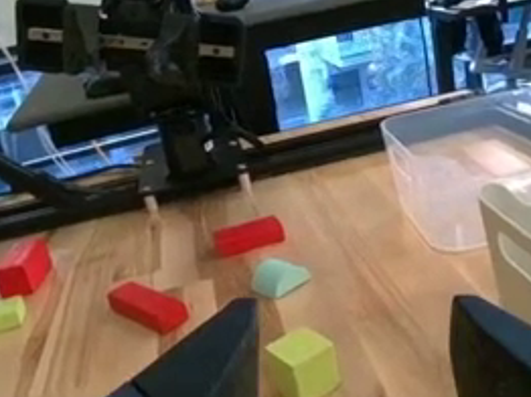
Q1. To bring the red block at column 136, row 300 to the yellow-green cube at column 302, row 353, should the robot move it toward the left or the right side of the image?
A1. right

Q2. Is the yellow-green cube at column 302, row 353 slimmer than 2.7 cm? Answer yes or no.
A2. no

